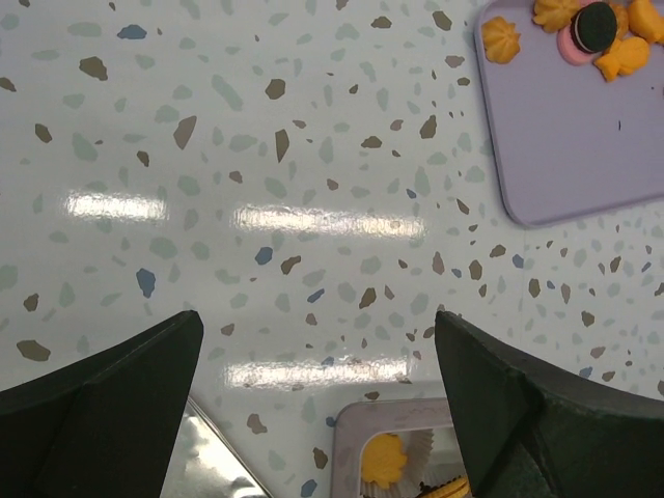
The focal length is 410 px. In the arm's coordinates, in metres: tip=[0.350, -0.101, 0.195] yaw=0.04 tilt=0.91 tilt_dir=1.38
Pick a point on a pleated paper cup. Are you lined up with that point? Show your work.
Pleated paper cup: pixel (418, 441)
Where the gripper would land if lowered vertically: (263, 290)
Error right in the picture ≈ 0.127 m
Error up in the picture ≈ -0.127 m
Picture right, in the arm's axes = (cos(yaw), sin(yaw)) = (cos(0.04), sin(0.04)) = (0.999, 0.040)
Picture up, in the arm's axes = (-sin(yaw), cos(yaw)) = (-0.040, 0.999)
Move = error right × picture right + error up × picture up = 0.127 × (0.999, 0.040) + (-0.127) × (-0.040, 0.999) = (0.132, -0.122) m
Goal = tip + move = (0.350, -0.101) + (0.132, -0.122) = (0.482, -0.223) m
Length of the move = √(0.132² + (-0.122)²) = 0.180 m
Lined up (within 0.02 m)? 0.180 ≥ 0.02, so no
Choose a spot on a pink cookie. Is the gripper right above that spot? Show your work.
Pink cookie: pixel (577, 57)
Where the gripper would land if lowered vertically: (263, 290)
Error right in the picture ≈ 0.309 m
Error up in the picture ≈ 0.229 m
Picture right, in the arm's axes = (cos(yaw), sin(yaw)) = (cos(0.04), sin(0.04)) = (0.999, 0.040)
Picture up, in the arm's axes = (-sin(yaw), cos(yaw)) = (-0.040, 0.999)
Move = error right × picture right + error up × picture up = 0.309 × (0.999, 0.040) + 0.229 × (-0.040, 0.999) = (0.300, 0.241) m
Goal = tip + move = (0.350, -0.101) + (0.300, 0.241) = (0.650, 0.140) m
Length of the move = √(0.300² + 0.241²) = 0.385 m
Lined up (within 0.02 m)? 0.385 ≥ 0.02, so no
